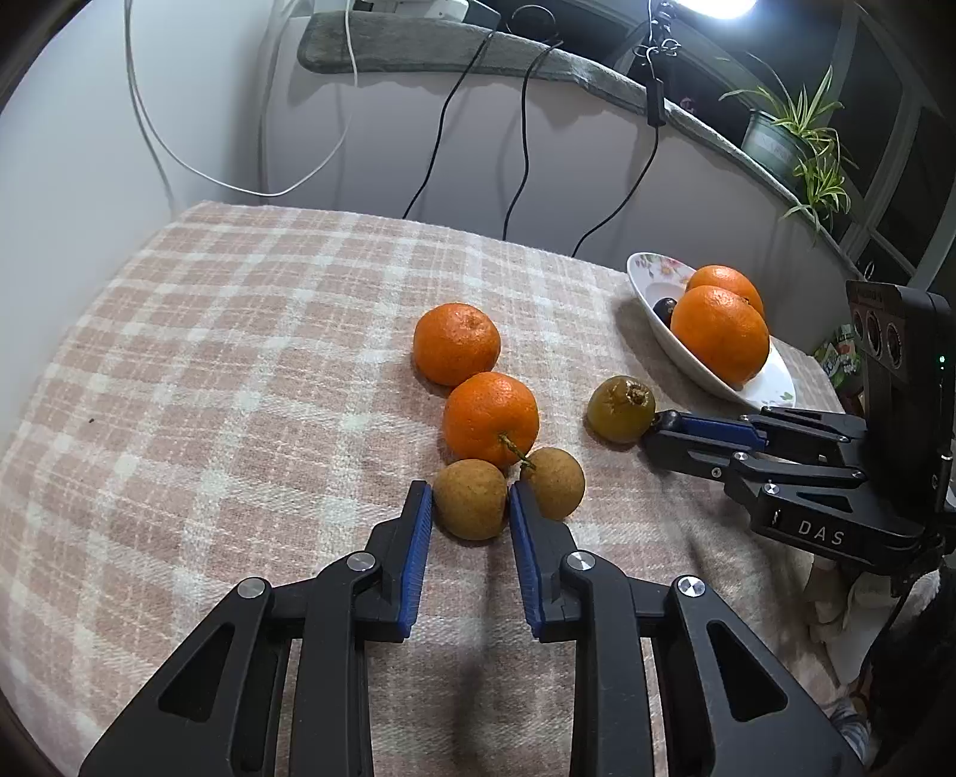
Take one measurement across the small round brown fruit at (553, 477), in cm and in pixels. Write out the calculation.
Actual size ≈ 2.7 cm
Edge pixels: (537, 449), (573, 511)
Apparent size = √((573 − 537)² + (511 − 449)²) = 72 px
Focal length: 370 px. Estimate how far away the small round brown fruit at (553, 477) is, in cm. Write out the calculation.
Depth = focal length × actual size / apparent size = 370 × 2.7 / 72 = 13.9 cm
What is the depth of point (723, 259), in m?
0.468
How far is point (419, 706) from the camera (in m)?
0.082
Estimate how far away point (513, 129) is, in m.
0.346
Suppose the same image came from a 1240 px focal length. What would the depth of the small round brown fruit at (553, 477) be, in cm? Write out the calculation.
Depth = focal length × actual size / apparent size = 1240 × 2.7 / 72 = 46.5 cm
